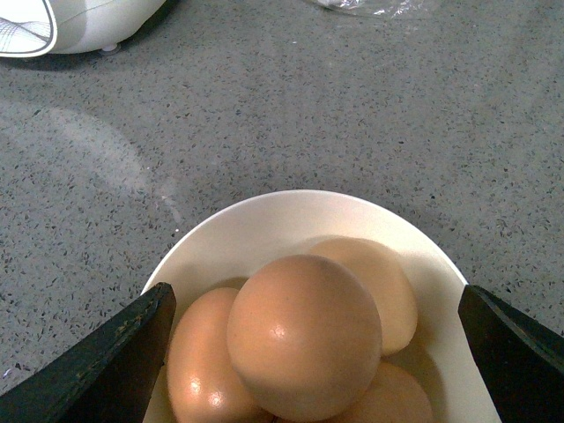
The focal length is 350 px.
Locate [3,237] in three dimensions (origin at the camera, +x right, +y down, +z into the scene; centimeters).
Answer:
(-15.4, 1.2, 19.2)

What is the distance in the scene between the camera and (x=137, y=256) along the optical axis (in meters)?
0.18

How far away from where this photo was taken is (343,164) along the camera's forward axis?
0.21 meters

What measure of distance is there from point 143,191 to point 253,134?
77 millimetres

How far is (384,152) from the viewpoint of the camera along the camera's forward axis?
216 millimetres

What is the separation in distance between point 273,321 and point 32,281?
0.16 meters

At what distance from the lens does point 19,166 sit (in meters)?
0.22

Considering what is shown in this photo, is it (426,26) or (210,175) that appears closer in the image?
(210,175)

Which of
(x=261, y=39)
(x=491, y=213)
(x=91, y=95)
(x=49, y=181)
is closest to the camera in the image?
(x=491, y=213)

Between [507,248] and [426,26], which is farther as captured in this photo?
[426,26]

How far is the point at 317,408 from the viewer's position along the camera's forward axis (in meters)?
0.09

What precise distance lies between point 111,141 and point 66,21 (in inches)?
3.24

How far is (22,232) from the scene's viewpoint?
19.4 cm

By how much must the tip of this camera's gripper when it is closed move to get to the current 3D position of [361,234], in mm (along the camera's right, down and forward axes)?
(24, -15, 39)

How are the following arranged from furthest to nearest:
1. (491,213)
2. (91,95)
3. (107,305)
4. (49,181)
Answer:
(91,95) > (49,181) > (491,213) > (107,305)

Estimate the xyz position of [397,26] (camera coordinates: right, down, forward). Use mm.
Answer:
(96, -158, 291)

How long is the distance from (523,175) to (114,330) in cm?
22.4

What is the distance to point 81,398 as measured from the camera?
62mm

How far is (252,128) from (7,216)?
0.15 metres

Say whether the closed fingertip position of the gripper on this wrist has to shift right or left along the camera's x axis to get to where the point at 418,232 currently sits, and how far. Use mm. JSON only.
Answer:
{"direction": "right", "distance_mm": 42}

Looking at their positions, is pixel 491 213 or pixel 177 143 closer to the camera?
pixel 491 213

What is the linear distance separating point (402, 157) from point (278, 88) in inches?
4.00

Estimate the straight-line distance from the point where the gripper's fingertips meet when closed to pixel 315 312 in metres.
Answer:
0.02

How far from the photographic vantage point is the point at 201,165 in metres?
0.21

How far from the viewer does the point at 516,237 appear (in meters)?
0.18

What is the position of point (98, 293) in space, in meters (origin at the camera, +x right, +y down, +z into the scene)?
(-0.091, 0.038, 0.173)

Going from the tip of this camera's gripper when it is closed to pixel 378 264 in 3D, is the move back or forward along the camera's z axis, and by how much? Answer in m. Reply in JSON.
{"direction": "forward", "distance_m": 0.029}
